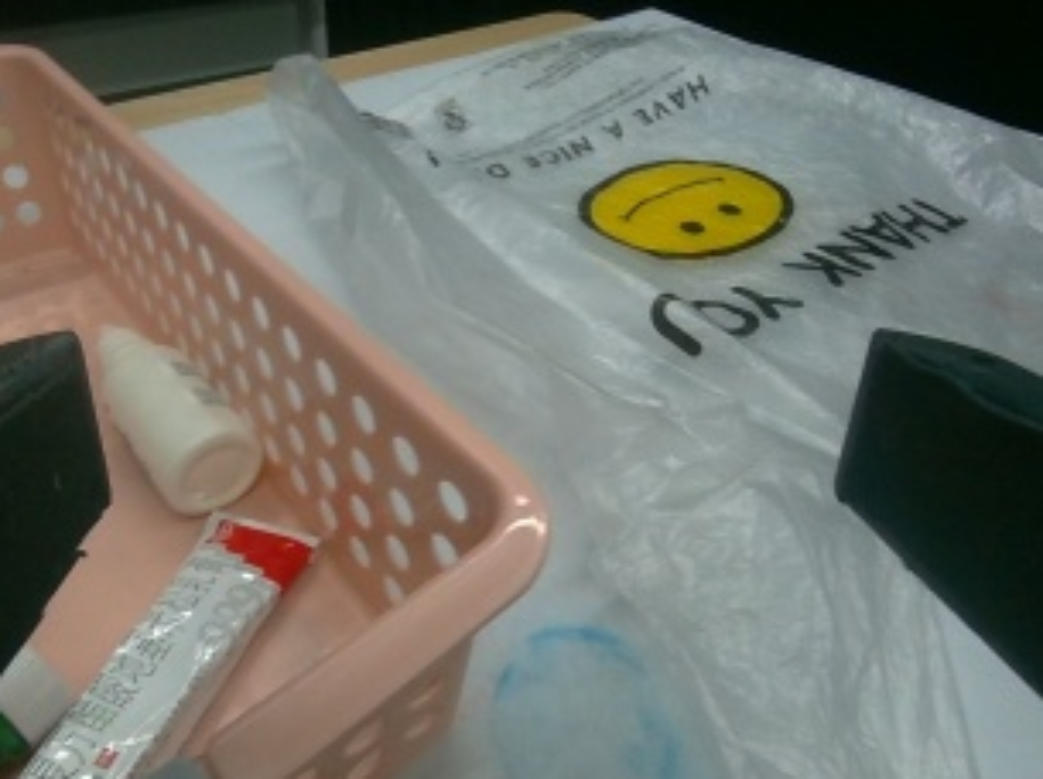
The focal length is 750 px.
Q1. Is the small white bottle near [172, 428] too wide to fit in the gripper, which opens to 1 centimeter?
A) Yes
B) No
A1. A

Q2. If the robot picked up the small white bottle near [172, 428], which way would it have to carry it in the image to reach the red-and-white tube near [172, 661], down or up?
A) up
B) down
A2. B

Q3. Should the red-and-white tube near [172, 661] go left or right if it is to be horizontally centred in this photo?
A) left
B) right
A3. B

